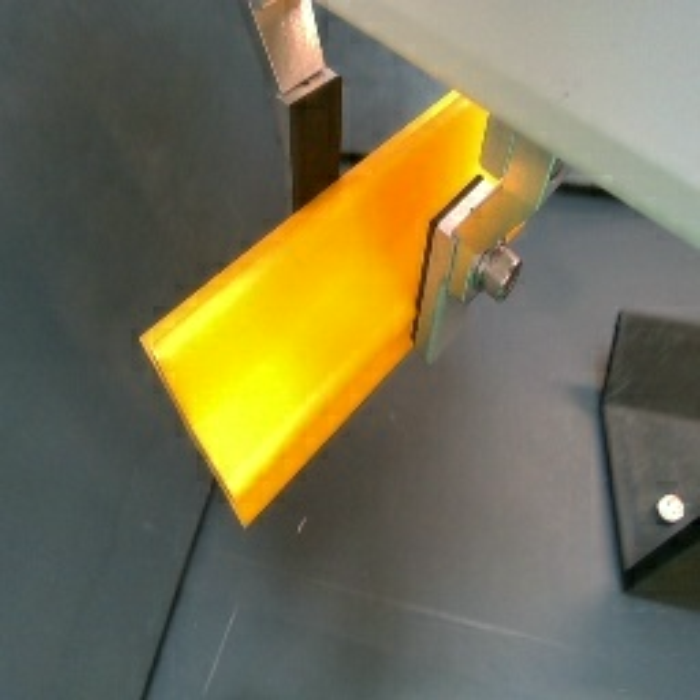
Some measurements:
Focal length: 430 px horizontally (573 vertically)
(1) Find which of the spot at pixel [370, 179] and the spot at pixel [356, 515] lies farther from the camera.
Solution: The spot at pixel [356, 515]
